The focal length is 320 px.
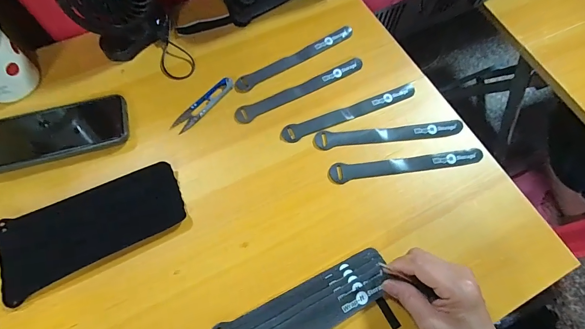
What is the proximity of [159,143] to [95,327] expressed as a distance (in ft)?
0.698

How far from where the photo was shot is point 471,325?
271 mm

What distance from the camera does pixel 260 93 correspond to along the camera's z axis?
1.442 ft

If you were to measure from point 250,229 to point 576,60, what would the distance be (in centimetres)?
68.7

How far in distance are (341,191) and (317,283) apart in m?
0.112

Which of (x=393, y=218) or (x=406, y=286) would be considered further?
(x=393, y=218)

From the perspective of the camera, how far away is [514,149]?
92.3cm

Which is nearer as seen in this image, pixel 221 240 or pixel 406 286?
pixel 406 286

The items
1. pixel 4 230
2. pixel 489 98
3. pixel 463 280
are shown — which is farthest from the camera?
pixel 489 98

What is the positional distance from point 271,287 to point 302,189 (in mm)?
117

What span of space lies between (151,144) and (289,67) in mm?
218

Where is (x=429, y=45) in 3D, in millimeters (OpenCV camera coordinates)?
(502, -433, 1151)

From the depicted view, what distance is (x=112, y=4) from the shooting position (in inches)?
15.84

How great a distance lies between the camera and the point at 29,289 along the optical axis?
13.60 inches

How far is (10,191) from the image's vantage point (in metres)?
0.367

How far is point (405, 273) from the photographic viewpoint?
310 millimetres

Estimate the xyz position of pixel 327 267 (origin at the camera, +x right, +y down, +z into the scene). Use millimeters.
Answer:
(39, 116, 355)

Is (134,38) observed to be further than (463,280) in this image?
Yes

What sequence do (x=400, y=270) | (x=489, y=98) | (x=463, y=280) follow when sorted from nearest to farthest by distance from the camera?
(x=463, y=280)
(x=400, y=270)
(x=489, y=98)

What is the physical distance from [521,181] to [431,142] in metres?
0.723

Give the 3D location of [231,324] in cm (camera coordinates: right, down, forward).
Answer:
(-6.3, 16.6, 32.7)

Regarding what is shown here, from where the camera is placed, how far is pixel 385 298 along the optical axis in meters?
0.342

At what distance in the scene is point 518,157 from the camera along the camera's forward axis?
0.920 meters
